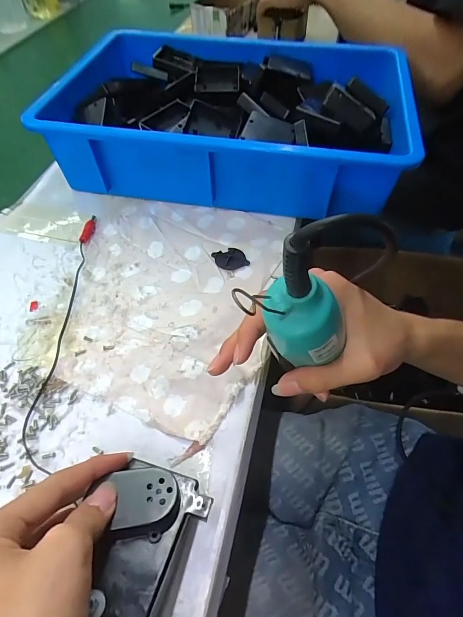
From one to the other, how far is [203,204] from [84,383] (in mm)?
244

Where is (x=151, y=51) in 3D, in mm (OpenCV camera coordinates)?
(-111, -355, 493)

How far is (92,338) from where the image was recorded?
0.32 meters

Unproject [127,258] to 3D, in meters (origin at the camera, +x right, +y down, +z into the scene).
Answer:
(-0.112, -0.054, 0.385)

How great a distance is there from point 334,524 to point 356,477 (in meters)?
0.06

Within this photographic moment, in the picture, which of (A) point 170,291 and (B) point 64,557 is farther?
(A) point 170,291

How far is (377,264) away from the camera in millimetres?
797

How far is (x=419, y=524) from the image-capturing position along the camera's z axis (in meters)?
0.35

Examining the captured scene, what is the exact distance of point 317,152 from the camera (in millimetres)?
329

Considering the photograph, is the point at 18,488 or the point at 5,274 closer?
the point at 18,488

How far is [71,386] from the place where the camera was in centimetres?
30.1

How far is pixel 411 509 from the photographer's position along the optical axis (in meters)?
0.36

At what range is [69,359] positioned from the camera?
0.31 m

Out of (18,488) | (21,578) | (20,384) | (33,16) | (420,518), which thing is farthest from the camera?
(33,16)

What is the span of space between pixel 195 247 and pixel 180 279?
46 millimetres

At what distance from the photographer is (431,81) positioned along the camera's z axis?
0.50 metres

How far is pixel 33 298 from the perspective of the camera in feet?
1.17

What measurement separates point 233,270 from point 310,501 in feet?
0.97

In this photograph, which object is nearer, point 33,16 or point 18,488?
point 18,488

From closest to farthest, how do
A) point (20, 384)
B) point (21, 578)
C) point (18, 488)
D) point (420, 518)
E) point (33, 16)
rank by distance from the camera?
point (21, 578), point (18, 488), point (20, 384), point (420, 518), point (33, 16)

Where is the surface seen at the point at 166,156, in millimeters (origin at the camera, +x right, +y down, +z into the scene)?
(-67, -158, 368)

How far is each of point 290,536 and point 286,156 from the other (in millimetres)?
430

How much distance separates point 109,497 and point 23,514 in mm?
45
